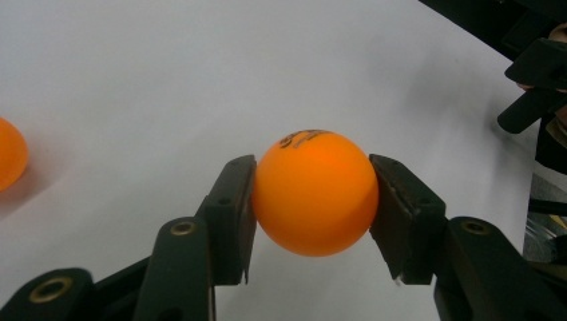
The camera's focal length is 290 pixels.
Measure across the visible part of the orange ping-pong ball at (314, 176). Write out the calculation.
Physical span ~ 3.4 cm
Endpoints: (314, 130), (314, 256)
Span in pixels = 256 - 130 = 126 px
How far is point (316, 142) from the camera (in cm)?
7.7
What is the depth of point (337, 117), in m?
0.232
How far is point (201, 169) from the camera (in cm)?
17.5
